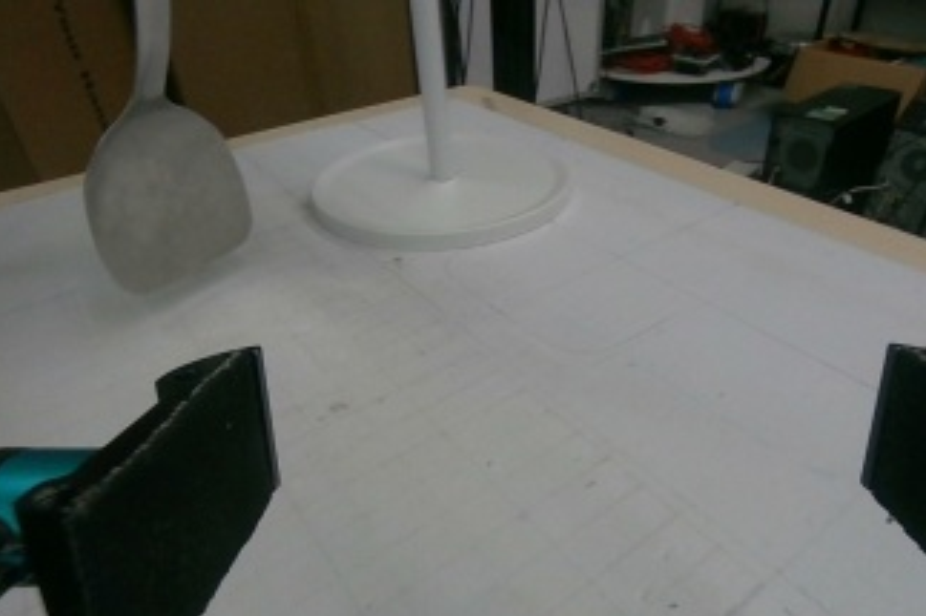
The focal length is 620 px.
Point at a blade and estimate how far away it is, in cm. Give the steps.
Location: (164, 179)
Edges: (86, 170), (208, 121)
Apparent size = √((208 − 86)² + (170 − 121)²) = 131 px
Physical size ≈ 7.0 cm
Depth = focal length × physical size / apparent size = 620 × 7.0 / 131 = 33.1 cm
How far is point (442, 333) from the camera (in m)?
0.349
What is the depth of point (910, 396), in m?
0.084
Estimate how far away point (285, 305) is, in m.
0.378
